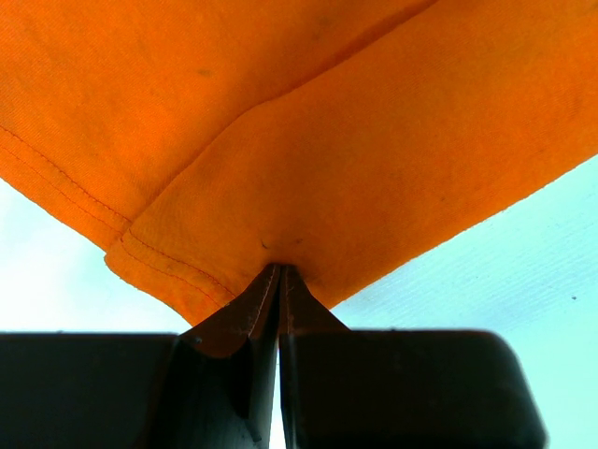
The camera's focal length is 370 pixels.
[request] Does the surface at (103, 136) sit beyond the 200 mm mark from the camera? Write 1 for yes and 0 for no.
[reply] 0
[request] Estimate the camera's range to the surface at (239, 94). Answer in a sentence.
[reply] The camera is separated from the surface at (239, 94) by 110 mm.
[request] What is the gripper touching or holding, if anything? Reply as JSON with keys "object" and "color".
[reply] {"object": "cloth", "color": "orange"}
[request] Please tell me the depth of the surface at (378, 58) as seen from the camera. Answer in a sentence.
[reply] The camera is separated from the surface at (378, 58) by 98 mm.
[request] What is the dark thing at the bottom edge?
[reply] The gripper's fingers
[request] Can you tell how far the cloth @ (280, 187) is from the camera? Answer in a sentence.
[reply] The camera's distance to the cloth @ (280, 187) comes out to 119 mm.
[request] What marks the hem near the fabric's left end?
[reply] A line of stitching runs along the hem.
